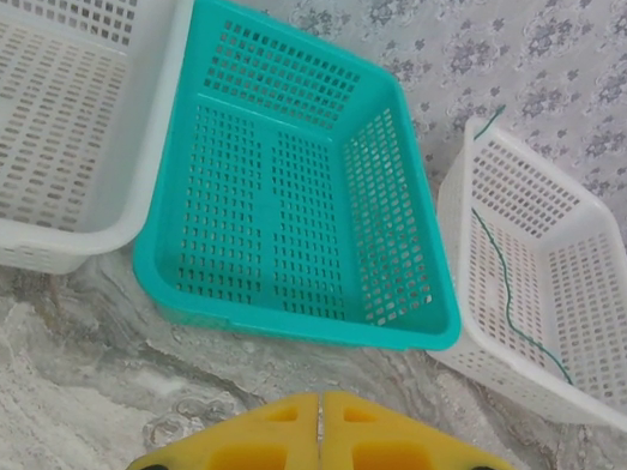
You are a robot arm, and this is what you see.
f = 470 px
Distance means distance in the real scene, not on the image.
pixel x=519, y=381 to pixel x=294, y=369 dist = 21.9 centimetres
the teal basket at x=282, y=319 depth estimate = 30.9 centimetres
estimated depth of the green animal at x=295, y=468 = Green animal not visible
